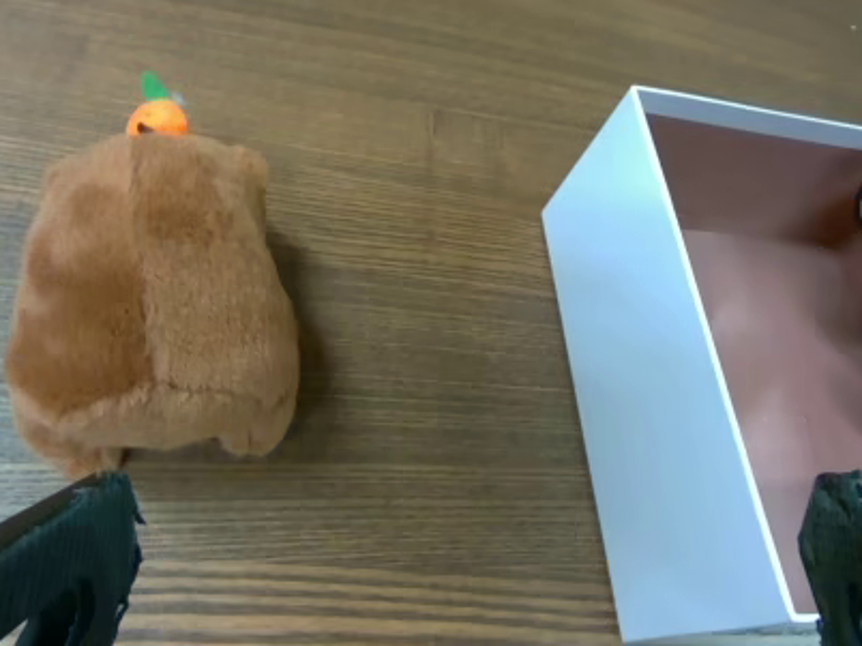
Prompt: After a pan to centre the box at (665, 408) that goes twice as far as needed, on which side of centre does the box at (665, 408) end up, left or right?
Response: left

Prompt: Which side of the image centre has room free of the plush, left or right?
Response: right

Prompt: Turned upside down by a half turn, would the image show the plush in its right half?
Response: yes

